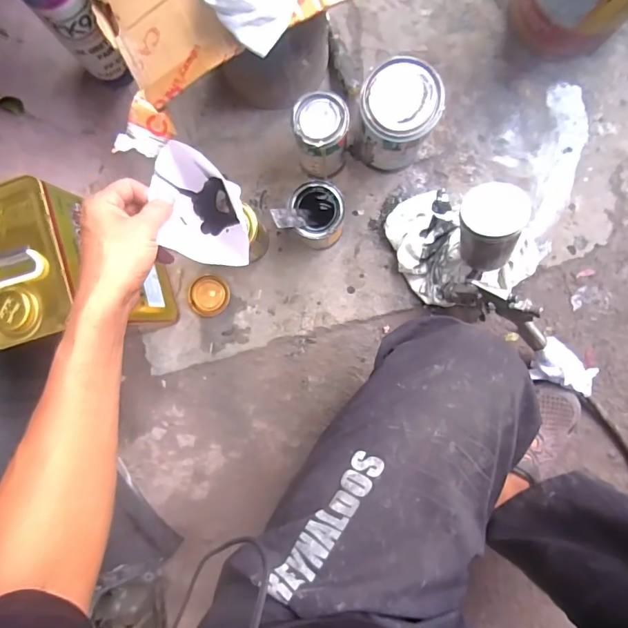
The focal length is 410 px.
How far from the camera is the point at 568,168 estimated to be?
635mm

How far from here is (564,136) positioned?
63.6 centimetres

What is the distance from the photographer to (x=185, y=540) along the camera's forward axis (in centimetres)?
70.8

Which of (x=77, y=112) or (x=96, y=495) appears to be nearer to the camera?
(x=96, y=495)

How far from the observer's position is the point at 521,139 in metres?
0.65

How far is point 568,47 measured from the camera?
615 mm

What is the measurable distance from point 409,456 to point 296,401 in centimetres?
29.9

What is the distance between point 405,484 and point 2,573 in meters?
0.32

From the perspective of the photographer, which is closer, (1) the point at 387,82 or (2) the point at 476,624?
(1) the point at 387,82

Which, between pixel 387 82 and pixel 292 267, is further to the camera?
pixel 292 267

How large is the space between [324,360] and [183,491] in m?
0.33

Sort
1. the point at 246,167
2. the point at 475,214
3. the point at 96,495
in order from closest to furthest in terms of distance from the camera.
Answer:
the point at 96,495 < the point at 475,214 < the point at 246,167

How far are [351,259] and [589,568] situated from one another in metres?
0.47

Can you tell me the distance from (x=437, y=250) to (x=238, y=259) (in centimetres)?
33.8

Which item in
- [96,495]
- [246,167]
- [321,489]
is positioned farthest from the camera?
[246,167]

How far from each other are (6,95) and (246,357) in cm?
56.7

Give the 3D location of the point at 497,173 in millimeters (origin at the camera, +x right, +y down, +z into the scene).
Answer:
(289, -221, 650)

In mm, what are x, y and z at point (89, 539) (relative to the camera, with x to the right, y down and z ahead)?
(-179, 180, 330)

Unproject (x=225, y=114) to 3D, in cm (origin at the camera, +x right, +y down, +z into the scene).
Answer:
(-14.0, -31.6, 65.3)

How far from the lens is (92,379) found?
1.132 feet

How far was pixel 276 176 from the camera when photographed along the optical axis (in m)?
0.65

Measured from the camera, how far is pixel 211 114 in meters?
0.65

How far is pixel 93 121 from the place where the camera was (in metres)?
0.66
